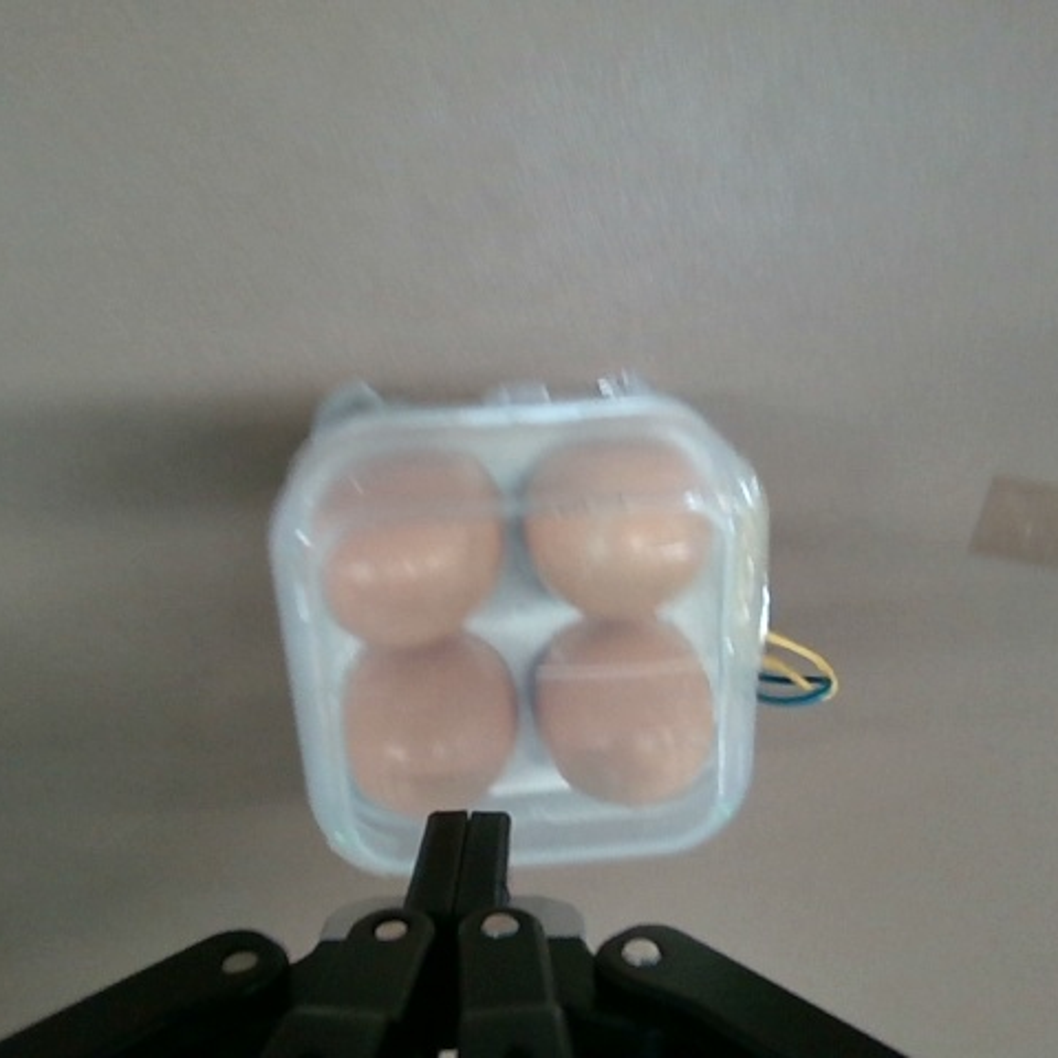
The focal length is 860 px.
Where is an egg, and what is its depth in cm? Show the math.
Position in the image: (627, 721)
Edge pixels: (624, 622), (624, 803)
Apparent size = 803 - 622 = 181 px
True size ≈ 4.1 cm
Depth = focal length * true size / apparent size = 860 * 4.1 / 181 = 19.5 cm
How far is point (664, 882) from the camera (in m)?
0.26
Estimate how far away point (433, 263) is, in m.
0.21
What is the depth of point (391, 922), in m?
0.12
